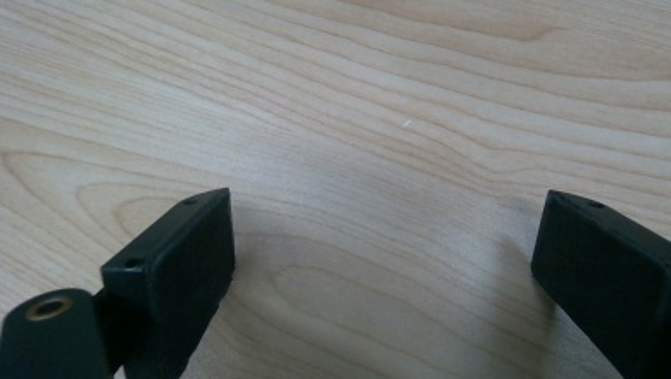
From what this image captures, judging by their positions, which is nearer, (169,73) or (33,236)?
(33,236)

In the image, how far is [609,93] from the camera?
12.7 centimetres

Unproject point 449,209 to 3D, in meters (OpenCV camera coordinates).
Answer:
(0.033, 0.006, 0.108)

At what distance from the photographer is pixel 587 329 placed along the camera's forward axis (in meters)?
0.071

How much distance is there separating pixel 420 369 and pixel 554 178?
70mm

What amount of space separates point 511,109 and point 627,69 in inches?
1.93

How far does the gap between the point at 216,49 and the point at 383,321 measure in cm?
11.4

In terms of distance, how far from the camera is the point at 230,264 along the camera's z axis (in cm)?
9.7

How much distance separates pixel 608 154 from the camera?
11.5 cm

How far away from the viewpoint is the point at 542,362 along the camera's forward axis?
0.088 m

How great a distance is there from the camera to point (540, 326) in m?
0.092

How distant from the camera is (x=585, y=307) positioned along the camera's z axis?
0.072m

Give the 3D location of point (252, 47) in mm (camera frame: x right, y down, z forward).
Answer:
(-31, -54, 142)

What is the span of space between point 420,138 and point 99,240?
10.0 cm

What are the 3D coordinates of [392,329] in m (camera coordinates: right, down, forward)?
(0.014, 0.035, 0.093)

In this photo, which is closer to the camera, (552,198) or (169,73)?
(552,198)

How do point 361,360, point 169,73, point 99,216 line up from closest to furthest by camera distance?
point 361,360
point 99,216
point 169,73

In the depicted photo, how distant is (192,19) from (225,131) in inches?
2.36

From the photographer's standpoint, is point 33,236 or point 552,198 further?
point 33,236

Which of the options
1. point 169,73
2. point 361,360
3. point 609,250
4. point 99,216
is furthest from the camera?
point 169,73

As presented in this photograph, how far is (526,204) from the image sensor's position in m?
0.108

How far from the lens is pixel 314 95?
0.427ft

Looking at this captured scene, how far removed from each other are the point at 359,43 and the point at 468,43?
0.041m
